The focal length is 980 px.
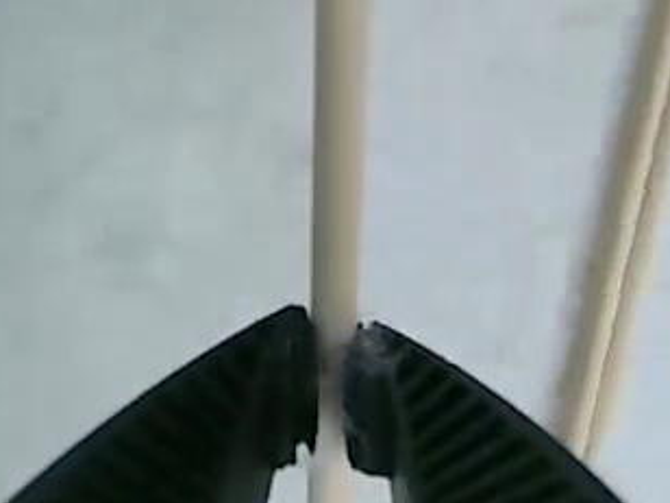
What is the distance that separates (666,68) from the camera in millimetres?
208

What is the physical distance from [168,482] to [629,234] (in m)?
0.142

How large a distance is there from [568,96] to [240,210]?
0.074 metres

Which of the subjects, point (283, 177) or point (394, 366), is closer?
point (394, 366)

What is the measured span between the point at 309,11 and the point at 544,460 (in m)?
0.122

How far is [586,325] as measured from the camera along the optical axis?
0.218 meters

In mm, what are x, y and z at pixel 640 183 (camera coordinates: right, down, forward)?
(67, -15, 213)

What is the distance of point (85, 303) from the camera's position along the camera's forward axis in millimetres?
207

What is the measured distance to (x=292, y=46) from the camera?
0.200 metres

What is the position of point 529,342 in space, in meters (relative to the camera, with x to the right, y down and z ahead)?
(0.043, 0.020, 0.218)

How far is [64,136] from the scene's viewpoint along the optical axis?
0.199 meters

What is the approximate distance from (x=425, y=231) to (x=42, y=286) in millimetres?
80

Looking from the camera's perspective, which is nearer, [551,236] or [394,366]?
[394,366]

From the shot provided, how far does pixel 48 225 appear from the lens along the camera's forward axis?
0.203 m

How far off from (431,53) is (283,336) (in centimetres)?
9.4

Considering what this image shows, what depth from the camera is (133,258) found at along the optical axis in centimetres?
20.6

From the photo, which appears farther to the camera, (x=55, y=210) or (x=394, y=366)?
(x=55, y=210)

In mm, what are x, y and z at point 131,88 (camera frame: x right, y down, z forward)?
(-41, -33, 199)

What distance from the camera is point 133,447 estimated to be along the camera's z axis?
107 mm

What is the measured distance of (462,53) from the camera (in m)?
0.204

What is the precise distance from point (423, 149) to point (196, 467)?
115 millimetres
